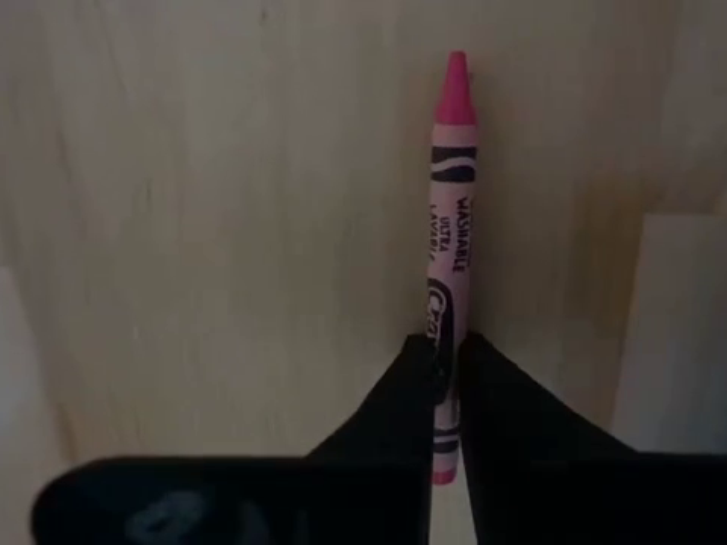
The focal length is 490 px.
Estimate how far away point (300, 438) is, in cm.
11.8
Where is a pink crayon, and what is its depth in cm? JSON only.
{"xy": [455, 121], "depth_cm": 8.6}
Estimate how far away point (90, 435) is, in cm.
12.1
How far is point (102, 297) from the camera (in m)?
0.108
